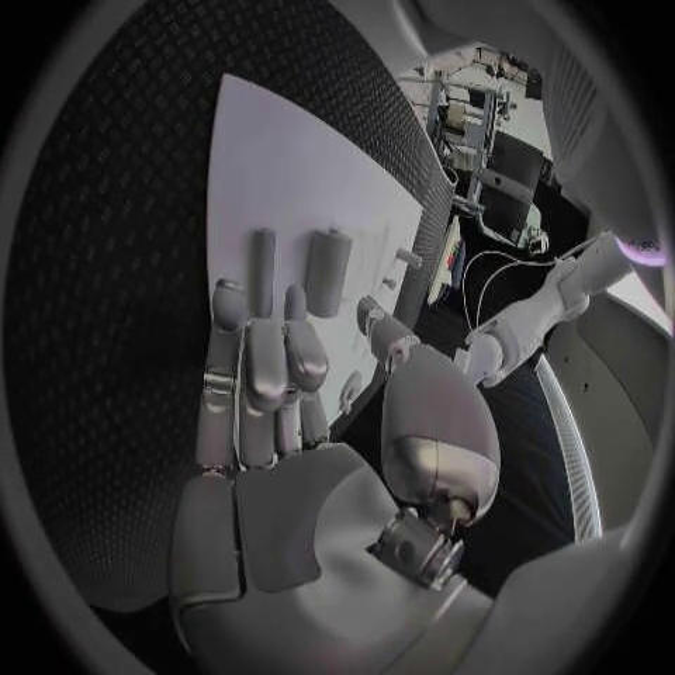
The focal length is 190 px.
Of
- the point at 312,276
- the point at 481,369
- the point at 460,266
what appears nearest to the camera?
the point at 312,276

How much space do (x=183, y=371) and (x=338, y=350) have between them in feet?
0.693

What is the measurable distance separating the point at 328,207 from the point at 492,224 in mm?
1273

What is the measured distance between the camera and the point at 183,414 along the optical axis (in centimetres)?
12.2

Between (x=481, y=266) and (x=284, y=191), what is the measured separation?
2.112 metres

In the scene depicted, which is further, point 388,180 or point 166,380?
point 388,180

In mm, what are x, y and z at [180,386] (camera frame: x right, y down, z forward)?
(-115, 30, 114)

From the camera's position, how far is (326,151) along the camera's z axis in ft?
0.421

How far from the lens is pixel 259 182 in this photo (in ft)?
0.337

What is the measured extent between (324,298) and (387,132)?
0.187m

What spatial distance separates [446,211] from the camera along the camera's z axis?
1.685ft

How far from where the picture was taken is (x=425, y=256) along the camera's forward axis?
0.488m

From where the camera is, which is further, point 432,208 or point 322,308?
point 432,208

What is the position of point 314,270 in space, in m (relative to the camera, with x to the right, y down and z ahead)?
(-0.016, -0.047, 0.164)

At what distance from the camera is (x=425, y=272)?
55.7cm

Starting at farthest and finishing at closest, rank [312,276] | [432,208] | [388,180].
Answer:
[432,208]
[388,180]
[312,276]

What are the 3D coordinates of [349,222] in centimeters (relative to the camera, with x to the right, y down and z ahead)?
(1.8, -9.7, 18.7)

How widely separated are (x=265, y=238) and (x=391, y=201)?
7.81 inches

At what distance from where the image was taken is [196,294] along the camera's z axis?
0.104m

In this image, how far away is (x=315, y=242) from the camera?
158 mm

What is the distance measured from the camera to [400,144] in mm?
200

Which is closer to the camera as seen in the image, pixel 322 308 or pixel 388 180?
pixel 322 308

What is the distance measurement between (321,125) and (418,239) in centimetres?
34.7
